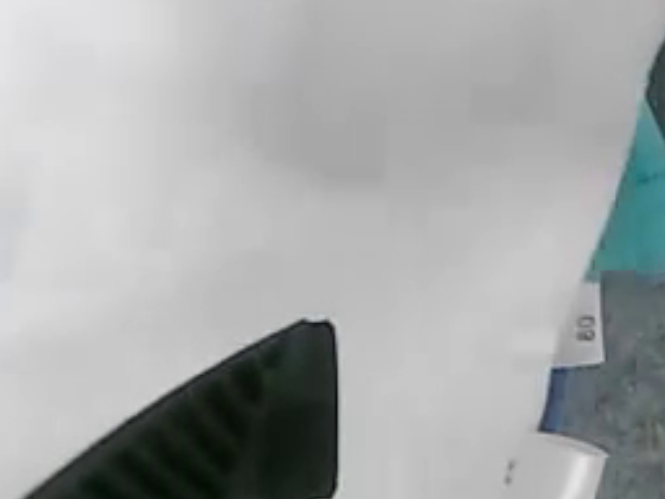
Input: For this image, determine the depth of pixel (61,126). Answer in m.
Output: 0.22 m
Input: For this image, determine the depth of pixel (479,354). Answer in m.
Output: 0.23 m
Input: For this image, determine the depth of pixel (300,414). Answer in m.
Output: 0.12 m
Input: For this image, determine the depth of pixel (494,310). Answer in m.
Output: 0.23 m
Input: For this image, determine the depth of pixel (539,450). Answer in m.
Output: 0.25 m
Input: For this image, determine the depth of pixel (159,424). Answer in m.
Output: 0.11 m
